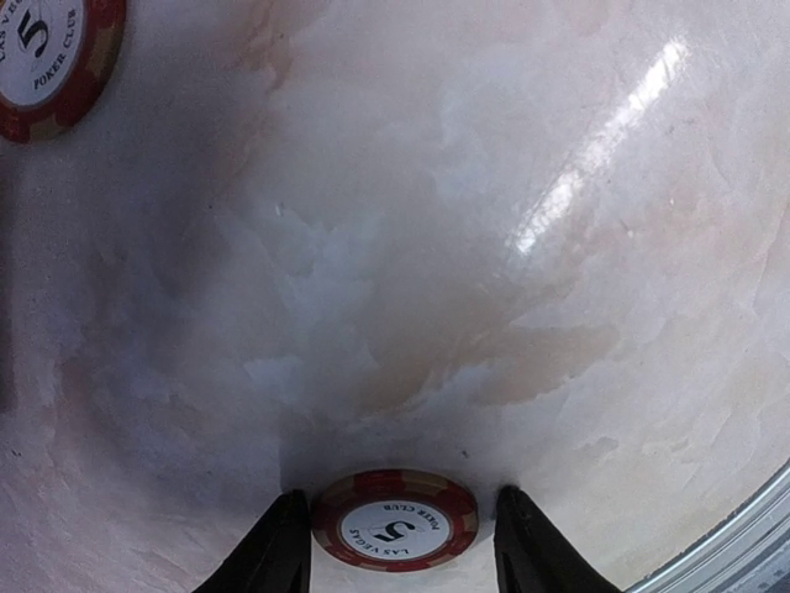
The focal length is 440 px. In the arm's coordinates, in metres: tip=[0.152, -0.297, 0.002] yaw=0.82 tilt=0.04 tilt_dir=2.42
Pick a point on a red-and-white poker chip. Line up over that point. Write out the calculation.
Red-and-white poker chip: pixel (388, 519)
Where the gripper would land: (401, 513)
Offset right in the image ≈ -0.003 m
Offset up in the image ≈ 0.002 m
Image right, in the arm's axes = (cos(yaw), sin(yaw)) = (cos(0.82), sin(0.82)) = (0.682, 0.731)
Image up, in the arm's axes = (-sin(yaw), cos(yaw)) = (-0.731, 0.682)
Move = offset right × image right + offset up × image up = -0.003 × (0.682, 0.731) + 0.002 × (-0.731, 0.682) = (-0.004, -0.001) m
Goal = tip + move = (0.152, -0.297) + (-0.004, -0.001) = (0.148, -0.298) m
Length of the move = √((-0.004)² + (-0.001)²) = 0.004 m
Lined up to begin with (within 0.02 m)? 0.004 < 0.02, so yes
